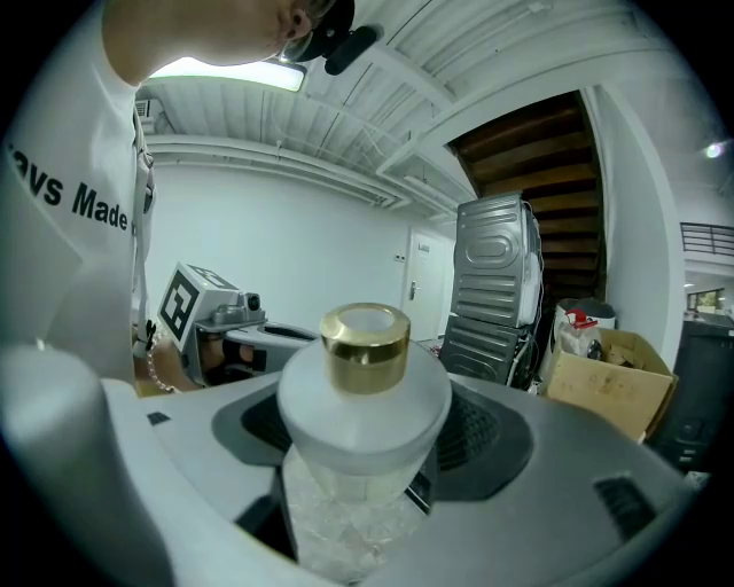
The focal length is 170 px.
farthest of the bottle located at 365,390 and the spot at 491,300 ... spot at 491,300
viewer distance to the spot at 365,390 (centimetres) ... 7
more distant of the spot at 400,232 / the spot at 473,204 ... spot at 400,232
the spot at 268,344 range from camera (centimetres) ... 13
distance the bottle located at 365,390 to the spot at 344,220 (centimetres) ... 248
